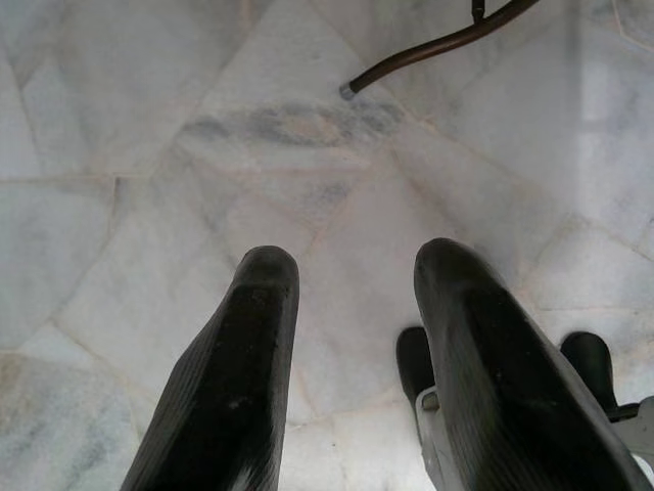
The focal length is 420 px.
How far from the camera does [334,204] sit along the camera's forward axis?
0.70m

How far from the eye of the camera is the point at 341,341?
0.67 meters

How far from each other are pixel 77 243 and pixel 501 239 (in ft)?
2.41

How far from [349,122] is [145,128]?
0.38m

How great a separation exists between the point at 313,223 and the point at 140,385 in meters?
0.41

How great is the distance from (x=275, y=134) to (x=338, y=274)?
266mm

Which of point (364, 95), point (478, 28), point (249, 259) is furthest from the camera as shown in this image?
point (364, 95)

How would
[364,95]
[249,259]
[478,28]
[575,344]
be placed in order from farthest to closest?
1. [364,95]
2. [575,344]
3. [478,28]
4. [249,259]

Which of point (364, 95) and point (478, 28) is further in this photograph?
point (364, 95)

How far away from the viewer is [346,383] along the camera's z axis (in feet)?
2.17

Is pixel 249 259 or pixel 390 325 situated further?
pixel 390 325

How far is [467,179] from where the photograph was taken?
0.67 meters

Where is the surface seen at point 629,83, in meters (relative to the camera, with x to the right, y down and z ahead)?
(0.484, -0.260, 0.668)

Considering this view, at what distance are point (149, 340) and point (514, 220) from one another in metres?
0.64

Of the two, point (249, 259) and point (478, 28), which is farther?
point (478, 28)

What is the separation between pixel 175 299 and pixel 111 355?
0.15 metres

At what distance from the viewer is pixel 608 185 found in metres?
0.65

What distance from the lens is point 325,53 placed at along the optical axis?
2.408 feet

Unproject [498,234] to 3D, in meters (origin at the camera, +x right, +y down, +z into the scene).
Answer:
(0.269, -0.017, 0.661)

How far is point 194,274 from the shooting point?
0.72m

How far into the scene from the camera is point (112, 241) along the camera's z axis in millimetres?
749

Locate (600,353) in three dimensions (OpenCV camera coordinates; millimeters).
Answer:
(397, 157, 607)

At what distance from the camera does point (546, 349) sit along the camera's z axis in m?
0.06
